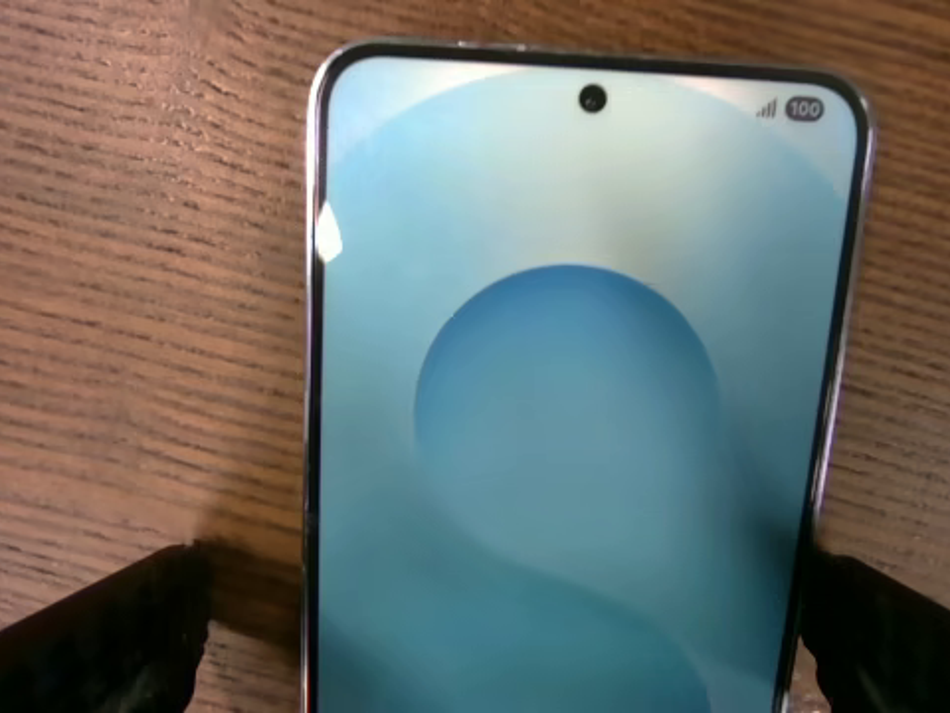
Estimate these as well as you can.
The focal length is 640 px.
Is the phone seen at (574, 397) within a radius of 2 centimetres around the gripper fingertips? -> no
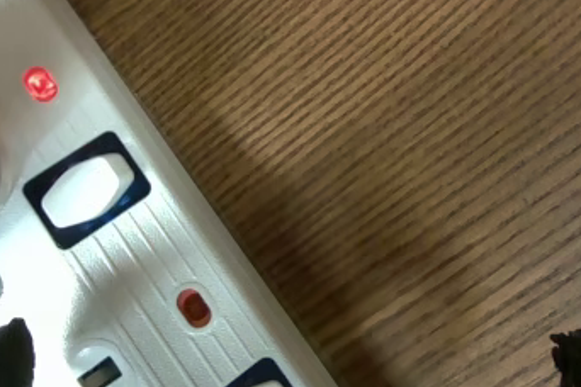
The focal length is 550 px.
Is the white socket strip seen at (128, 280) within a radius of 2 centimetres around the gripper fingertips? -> no
